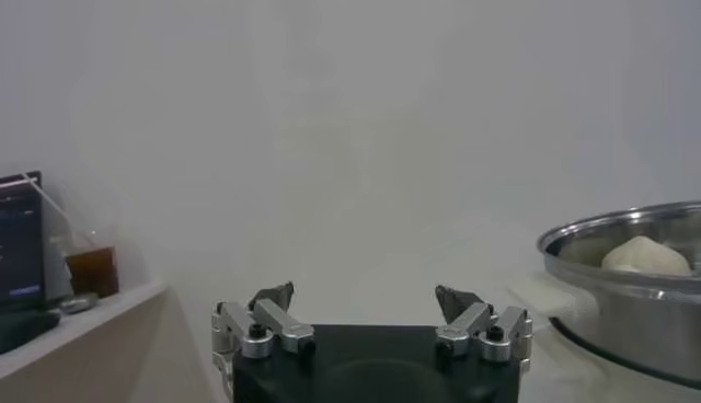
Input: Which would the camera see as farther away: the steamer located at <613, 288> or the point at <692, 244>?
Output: the point at <692, 244>
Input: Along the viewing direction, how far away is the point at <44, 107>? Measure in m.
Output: 0.688 metres
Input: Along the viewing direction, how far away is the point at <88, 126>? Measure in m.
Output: 0.684 metres
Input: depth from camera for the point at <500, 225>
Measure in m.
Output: 0.638 metres
